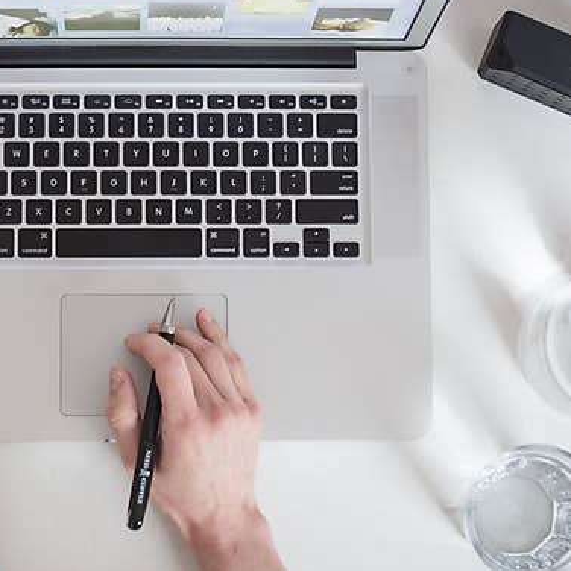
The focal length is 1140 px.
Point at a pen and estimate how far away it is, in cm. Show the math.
Position in the image: (151, 432)
Endpoints: (132, 526), (172, 298)
Apparent size = √((172 - 132)² + (526 - 298)²) = 231 px
Actual size ≈ 14.5 cm
Distance from the camera = focal length × actual size / apparent size = 1140 × 14.5 / 231 = 71.6 cm
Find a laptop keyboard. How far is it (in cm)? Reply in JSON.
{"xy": [141, 175], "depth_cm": 72.2}
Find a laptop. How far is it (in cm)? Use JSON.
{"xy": [138, 167], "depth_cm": 72.2}
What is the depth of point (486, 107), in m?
0.75
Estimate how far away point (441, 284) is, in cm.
74.6
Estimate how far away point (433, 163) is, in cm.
75.0
